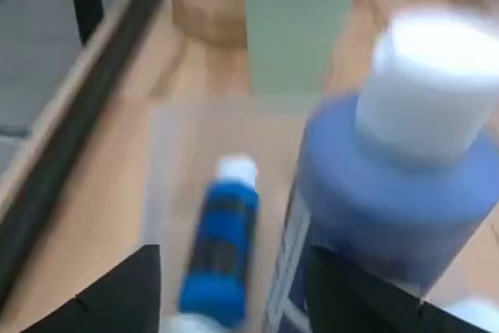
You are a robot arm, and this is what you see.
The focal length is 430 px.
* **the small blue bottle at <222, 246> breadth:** 3 cm.
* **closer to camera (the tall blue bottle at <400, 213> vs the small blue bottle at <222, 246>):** The tall blue bottle.
